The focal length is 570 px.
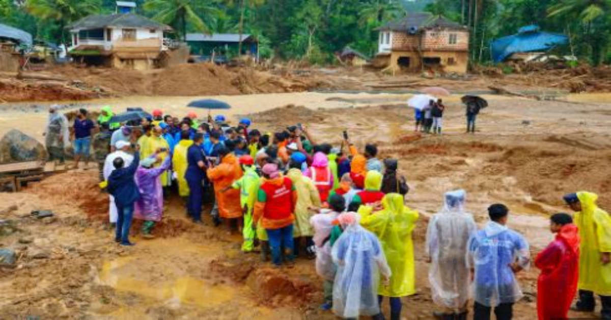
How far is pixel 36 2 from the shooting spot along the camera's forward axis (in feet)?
141

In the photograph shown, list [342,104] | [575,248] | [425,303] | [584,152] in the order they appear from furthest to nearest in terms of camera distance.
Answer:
[342,104] → [584,152] → [425,303] → [575,248]

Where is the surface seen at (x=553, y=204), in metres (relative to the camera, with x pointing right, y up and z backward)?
(5.10, -0.90, -11.62)

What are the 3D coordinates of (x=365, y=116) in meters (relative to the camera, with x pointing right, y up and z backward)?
(2.71, 1.95, -25.64)

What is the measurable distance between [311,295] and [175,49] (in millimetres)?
39568

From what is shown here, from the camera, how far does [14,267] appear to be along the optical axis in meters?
7.70

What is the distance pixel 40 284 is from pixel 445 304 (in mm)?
5020

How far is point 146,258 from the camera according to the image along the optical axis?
824 centimetres

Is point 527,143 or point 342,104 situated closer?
point 527,143

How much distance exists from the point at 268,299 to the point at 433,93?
44.3 feet

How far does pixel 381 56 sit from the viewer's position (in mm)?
54562

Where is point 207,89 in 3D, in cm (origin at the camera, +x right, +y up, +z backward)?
(-637, 461, -3700)

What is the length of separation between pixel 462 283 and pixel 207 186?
5544 millimetres

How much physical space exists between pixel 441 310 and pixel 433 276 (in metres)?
0.60

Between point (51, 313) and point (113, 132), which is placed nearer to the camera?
point (51, 313)

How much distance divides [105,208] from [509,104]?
25109 mm

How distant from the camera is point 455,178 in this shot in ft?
44.4

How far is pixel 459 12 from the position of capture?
201 feet

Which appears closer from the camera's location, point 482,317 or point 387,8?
point 482,317

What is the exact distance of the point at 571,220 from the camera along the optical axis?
5.51 meters

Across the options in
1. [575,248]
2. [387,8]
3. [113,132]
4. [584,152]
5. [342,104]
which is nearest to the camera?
[575,248]

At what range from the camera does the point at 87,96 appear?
109 ft

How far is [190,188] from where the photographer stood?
31.0 feet
